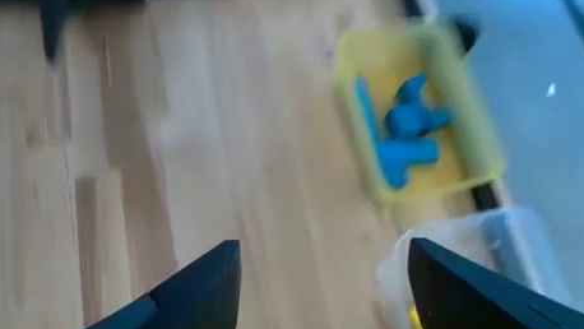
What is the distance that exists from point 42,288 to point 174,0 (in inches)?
13.97

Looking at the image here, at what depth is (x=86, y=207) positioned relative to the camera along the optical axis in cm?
40.5

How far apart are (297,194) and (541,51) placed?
1.69 metres

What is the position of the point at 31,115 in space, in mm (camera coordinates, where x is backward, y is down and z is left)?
(-434, -51, 275)

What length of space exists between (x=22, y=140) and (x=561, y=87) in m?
1.84

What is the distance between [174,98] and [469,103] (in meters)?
0.32

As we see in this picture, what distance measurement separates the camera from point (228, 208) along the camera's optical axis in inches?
16.62

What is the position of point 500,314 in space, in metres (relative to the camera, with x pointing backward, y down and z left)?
(-0.066, 0.024, -0.034)

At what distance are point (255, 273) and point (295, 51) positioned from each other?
10.57 inches

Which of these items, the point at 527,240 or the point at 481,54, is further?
the point at 481,54

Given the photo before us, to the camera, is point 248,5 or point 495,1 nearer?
point 248,5

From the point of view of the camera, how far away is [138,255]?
1.290ft

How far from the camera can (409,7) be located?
55.5 cm

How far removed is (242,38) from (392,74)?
0.19m

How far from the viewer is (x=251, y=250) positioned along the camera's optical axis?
40.9 centimetres

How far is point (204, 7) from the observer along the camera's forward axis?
0.52 metres

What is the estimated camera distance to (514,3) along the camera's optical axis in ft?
5.86

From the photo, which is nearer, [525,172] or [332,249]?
[332,249]

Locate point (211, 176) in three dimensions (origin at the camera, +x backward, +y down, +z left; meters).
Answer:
(-0.433, 0.013, 0.085)

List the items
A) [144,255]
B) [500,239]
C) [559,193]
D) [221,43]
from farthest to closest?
1. [559,193]
2. [221,43]
3. [500,239]
4. [144,255]

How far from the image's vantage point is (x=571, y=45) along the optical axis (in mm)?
1736

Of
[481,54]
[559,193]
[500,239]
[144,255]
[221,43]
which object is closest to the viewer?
[144,255]

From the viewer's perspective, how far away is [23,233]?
1.271ft
